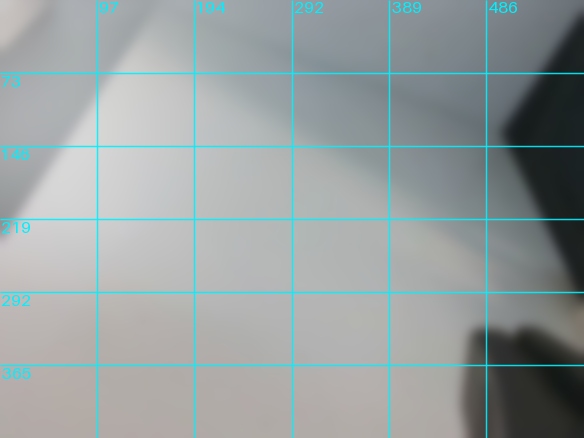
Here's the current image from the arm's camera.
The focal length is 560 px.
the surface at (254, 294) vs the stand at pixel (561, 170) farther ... the stand at pixel (561, 170)
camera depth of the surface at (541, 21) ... 0.56 meters
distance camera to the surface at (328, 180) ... 0.43 meters
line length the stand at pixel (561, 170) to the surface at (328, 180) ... 0.22 meters
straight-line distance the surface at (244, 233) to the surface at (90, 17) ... 0.35 meters
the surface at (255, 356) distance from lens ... 0.28 meters
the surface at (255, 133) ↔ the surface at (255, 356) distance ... 0.21 meters
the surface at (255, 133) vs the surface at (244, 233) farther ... the surface at (255, 133)
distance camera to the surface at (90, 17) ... 0.57 meters
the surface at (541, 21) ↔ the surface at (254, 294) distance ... 0.43 meters
